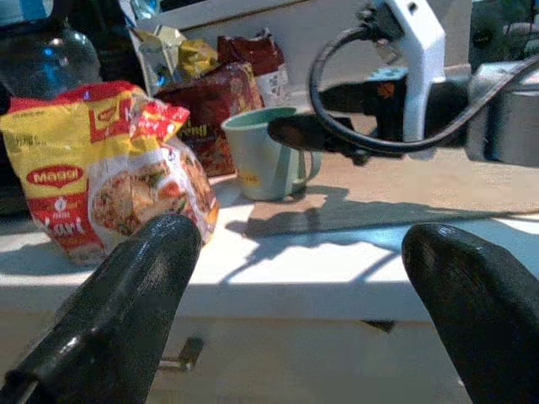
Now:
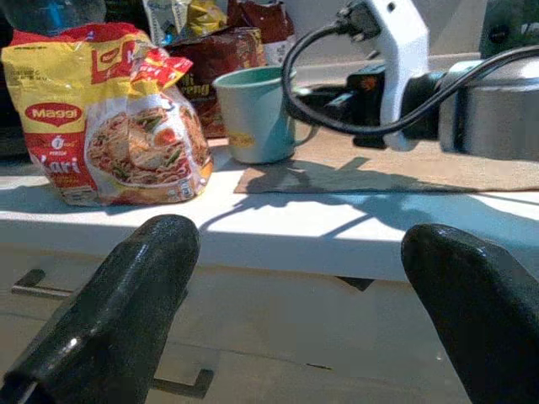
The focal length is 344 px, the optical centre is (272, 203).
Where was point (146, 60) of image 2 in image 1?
[144, 114]
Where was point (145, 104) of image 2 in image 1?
[146, 160]
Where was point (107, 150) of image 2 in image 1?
[111, 209]
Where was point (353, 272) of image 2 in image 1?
[377, 314]
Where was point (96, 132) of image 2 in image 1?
[99, 191]
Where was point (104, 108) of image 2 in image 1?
[105, 167]
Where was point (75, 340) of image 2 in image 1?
on the gripper
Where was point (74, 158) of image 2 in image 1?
[78, 219]
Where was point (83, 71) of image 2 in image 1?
[82, 131]
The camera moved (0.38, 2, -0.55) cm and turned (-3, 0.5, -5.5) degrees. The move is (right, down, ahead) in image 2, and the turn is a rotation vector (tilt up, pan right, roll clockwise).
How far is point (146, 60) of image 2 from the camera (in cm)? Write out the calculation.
Same point in image 1: (144, 114)
Lens distortion: small
Corrected for the turn = (144, 114) rotated by (3, -0.5, 5.5) degrees = (149, 82)
Shift in y = 82 - 60 = 22 px
Pixels from centre = 82 - 203 = -121 px
Depth = (focal length * move down - pixels from centre * move ahead) / shift = (344 * 2 - (-121) * (-0.55)) / 22 = (688 - 66.55) / 22 = 621.45 / 22 = 28.2 cm
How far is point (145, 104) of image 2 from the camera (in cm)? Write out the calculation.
Same point in image 1: (146, 160)
Lens distortion: small
Corrected for the turn = (146, 160) rotated by (3, -0.5, 5.5) degrees = (147, 129)
Shift in y = 129 - 104 = 25 px
Pixels from centre = 129 - 203 = -74 px
Depth = (focal length * move down - pixels from centre * move ahead) / shift = (344 * 2 - (-74) * (-0.55)) / 25 = (688 - 40.7) / 25 = 647.3 / 25 = 25.9 cm
